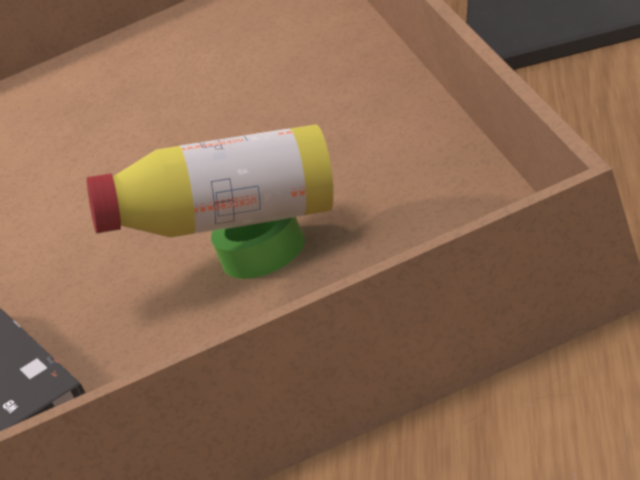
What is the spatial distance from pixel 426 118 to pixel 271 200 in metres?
0.152

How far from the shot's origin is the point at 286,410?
0.759 metres

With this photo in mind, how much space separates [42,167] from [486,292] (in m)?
0.454

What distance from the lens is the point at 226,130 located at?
1079 mm

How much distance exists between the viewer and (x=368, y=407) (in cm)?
77.0

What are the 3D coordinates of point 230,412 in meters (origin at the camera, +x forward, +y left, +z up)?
(0.753, 0.039, -0.076)

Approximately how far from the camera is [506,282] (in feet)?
2.490

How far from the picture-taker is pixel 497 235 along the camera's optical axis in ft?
2.451

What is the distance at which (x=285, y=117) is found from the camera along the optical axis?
1.066m

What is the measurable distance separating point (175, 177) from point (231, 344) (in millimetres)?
163

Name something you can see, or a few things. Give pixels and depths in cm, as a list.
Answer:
- bottle (217, 184): 88.0 cm

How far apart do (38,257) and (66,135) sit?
158 mm

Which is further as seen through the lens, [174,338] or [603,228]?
[174,338]

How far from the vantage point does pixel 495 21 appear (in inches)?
41.66

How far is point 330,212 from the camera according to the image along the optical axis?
0.948m

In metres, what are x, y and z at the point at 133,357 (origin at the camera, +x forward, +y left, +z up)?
(0.891, 0.097, -0.061)

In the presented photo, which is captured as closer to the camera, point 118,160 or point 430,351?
point 430,351

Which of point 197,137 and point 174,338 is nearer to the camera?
point 174,338
